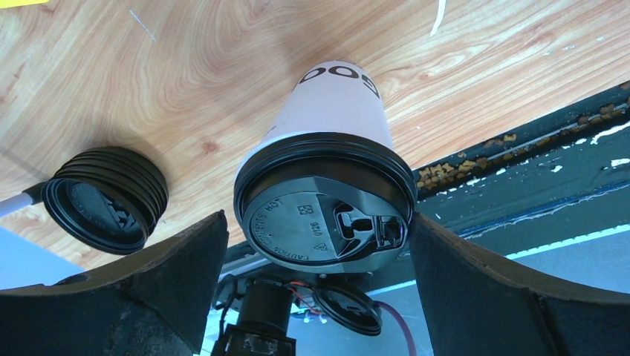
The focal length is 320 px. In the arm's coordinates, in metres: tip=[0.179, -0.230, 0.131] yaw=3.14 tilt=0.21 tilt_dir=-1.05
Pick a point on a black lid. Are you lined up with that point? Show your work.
Black lid: pixel (103, 193)
Spot straight below the gripper: (317, 218)
Error right in the image ≈ -0.193 m
Error up in the image ≈ -0.077 m (as if seen from straight overhead; perspective puts the point's pixel above the landing spot)
Image right, in the arm's axes = (cos(yaw), sin(yaw)) = (cos(3.14), sin(3.14)) = (-1.000, 0.002)
Image up, in the arm's axes = (-sin(yaw), cos(yaw)) = (-0.002, -1.000)
Move = error right · image right + error up · image up = -0.193 · (-1.000, 0.002) + (-0.077) · (-0.002, -1.000) = (0.193, 0.077) m
New position = tip + move = (0.179, -0.230) + (0.193, 0.077) = (0.372, -0.153) m
Length of the move = √(0.193² + 0.077²) = 0.208 m
Lined up (within 0.02 m)? 0.208 ≥ 0.02, so no
